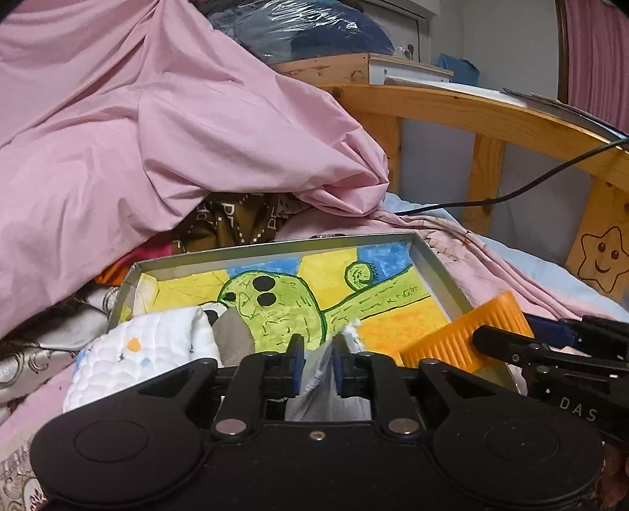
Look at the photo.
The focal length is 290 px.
* **shallow grey box pixel:** (436, 270)
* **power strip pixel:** Power strip not visible
* **big pink sheet (x, y):** (157, 137)
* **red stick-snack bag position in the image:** Red stick-snack bag not found
* **the point at (364, 89) to the point at (111, 157) dist (inches):** 17.4
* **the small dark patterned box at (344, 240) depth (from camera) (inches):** Not visible
* **white quilted cloth position in the image:** (141, 353)
